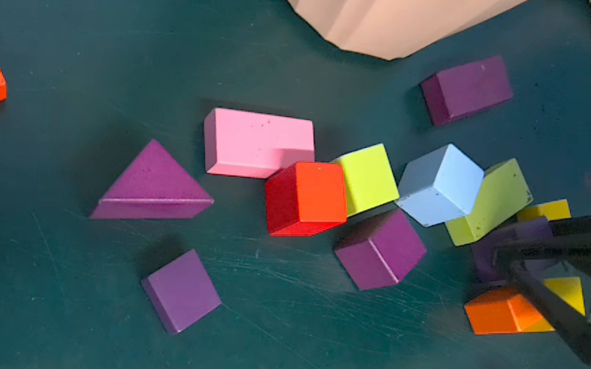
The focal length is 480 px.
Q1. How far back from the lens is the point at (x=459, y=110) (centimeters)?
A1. 36.0 cm

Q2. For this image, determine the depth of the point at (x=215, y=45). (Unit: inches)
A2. 11.4 in

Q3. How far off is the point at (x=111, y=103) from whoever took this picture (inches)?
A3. 9.7 in

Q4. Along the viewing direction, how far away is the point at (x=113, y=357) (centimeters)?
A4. 21.3 cm

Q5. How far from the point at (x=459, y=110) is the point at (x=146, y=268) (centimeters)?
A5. 22.3 cm

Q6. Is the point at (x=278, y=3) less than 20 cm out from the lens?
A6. no

